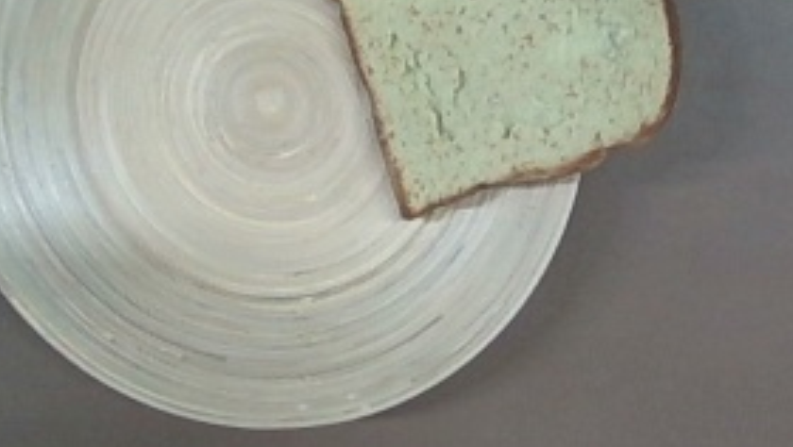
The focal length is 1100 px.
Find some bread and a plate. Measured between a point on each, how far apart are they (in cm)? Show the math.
Bread: at (514, 43), depth ≈ 47.5 cm
Plate: at (154, 137), depth ≈ 52.9 cm
Gap across the image ≈ 17.4 cm
Depth gap = 52.9 - 47.5 = 5.4 cm
Total distance = sqrt(gap across the image^2 + depth gap^2) = sqrt(17.4^2 + 5.4^2) = 18.2 cm
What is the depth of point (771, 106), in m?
0.525
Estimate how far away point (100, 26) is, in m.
0.513
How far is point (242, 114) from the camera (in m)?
0.528
